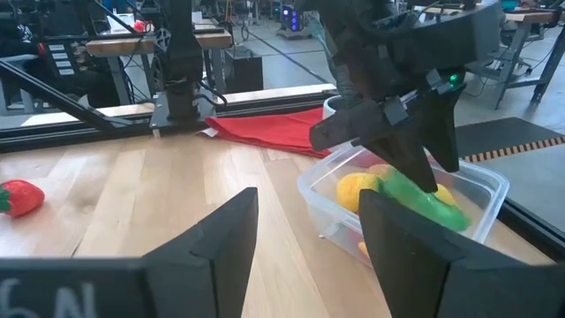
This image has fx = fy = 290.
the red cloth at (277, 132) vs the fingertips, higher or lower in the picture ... higher
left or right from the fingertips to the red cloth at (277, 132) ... left
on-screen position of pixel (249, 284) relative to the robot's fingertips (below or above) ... below
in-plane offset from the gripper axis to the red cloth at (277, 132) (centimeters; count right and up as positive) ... -2, -9
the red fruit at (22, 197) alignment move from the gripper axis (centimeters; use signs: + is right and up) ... -33, -12
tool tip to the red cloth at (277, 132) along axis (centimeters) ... 43
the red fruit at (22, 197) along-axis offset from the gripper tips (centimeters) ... 22
